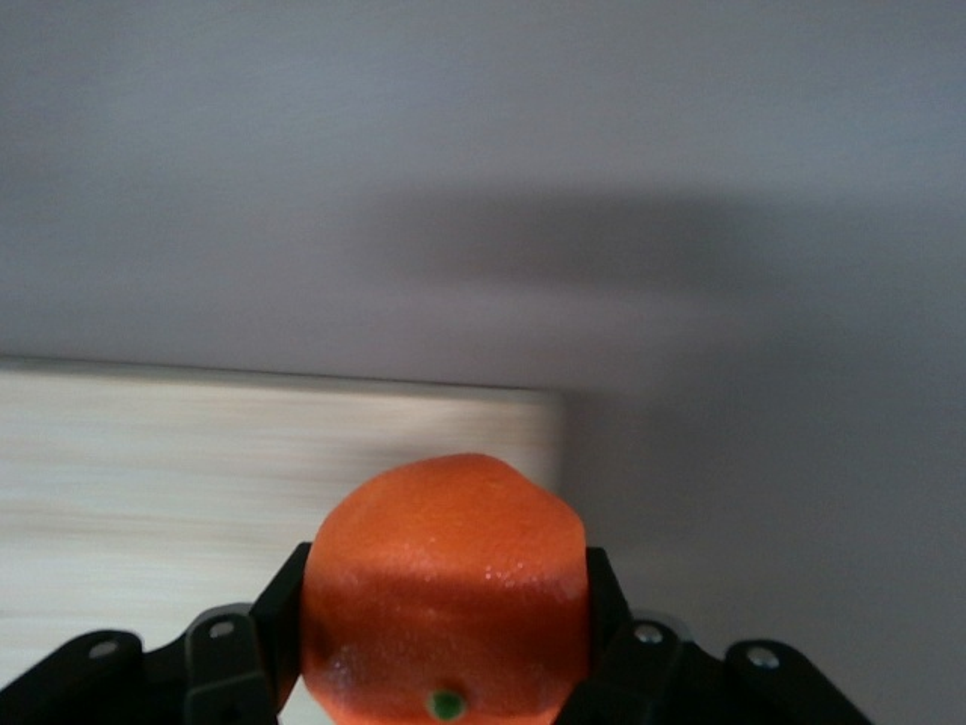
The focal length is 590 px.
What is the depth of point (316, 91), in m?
0.19
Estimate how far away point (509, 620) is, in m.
0.12
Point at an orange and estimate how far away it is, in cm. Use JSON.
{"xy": [447, 607], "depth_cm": 11.9}
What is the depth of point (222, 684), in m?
0.09
